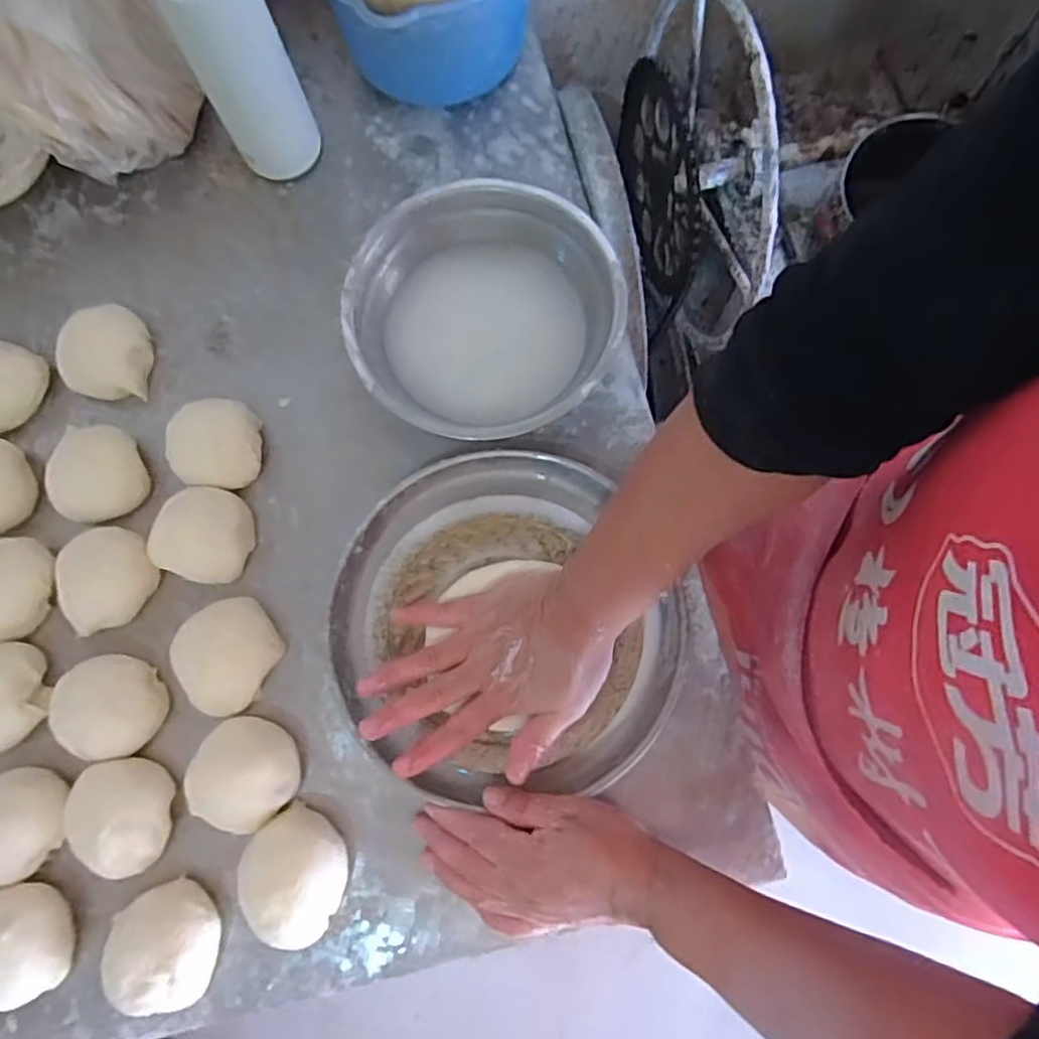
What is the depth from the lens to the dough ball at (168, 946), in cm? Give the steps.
Edges: (168, 881), (168, 1013)
True span across the view ≈ 8.0 cm
Apparent span = 1013 - 881 = 132 px
Focal length ≈ 690 px
Distance from the camera = focal length · true span / apparent span = 690 · 8.0 / 132 = 41.8 cm
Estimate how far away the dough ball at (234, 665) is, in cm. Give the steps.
Edges: (179, 686), (276, 626)
True span across the view ≈ 7.6 cm
Apparent span = √((276 - 179)² + (686 - 626)²) = 114 px
Distance from the camera = focal length · true span / apparent span = 690 · 7.6 / 114 = 46.0 cm
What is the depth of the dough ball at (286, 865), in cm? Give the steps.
Edges: (297, 799), (296, 951)
True span across the view ≈ 9.6 cm
Apparent span = √((297 - 296)² + (951 - 799)²) = 152 px
Distance from the camera = focal length · true span / apparent span = 690 · 9.6 / 152 = 43.6 cm
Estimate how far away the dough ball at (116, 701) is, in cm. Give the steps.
Edges: (48, 707), (170, 707)
True span across the view ≈ 8.2 cm
Apparent span = 170 - 48 = 122 px
Distance from the camera = focal length · true span / apparent span = 690 · 8.2 / 122 = 46.4 cm
